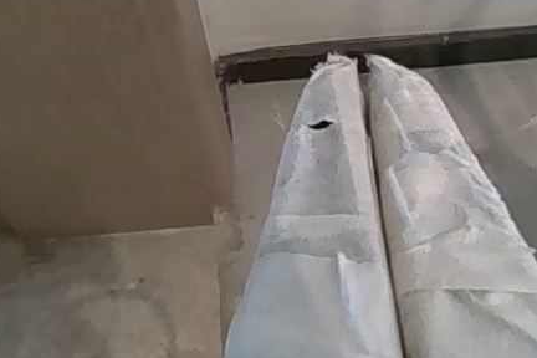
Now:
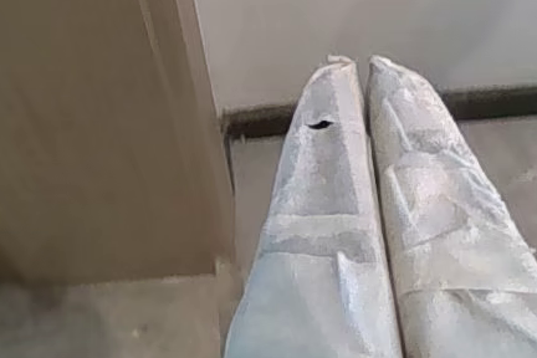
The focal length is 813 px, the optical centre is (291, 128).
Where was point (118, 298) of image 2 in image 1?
[114, 250]
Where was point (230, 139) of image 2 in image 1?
[226, 84]
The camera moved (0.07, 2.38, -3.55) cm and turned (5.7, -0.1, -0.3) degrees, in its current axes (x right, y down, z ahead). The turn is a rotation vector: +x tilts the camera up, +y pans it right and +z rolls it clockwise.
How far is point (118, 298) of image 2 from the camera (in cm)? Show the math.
Same point in image 1: (114, 250)
Lens distortion: small
With the camera's turn undone = (114, 250) rotated by (-5.7, 0.1, 0.3) degrees = (111, 333)
Parallax in y = 333 - 298 = 35 px
Pixels from centre = 333 - 128 = 205 px
Depth = (focal length * move down - pixels from centre * move ahead) / parallax = (813 * 2.38 - 205 * (-3.55)) / 35 = (1934.94 - (-727.75)) / 35 = 2662.69 / 35 = 76.1 cm
